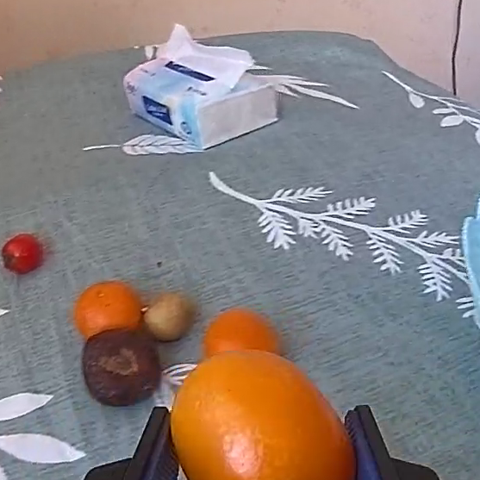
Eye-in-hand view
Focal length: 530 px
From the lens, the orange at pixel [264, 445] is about 9.6 cm away.
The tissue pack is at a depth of 42.9 cm.
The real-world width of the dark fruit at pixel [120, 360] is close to 3.8 cm.
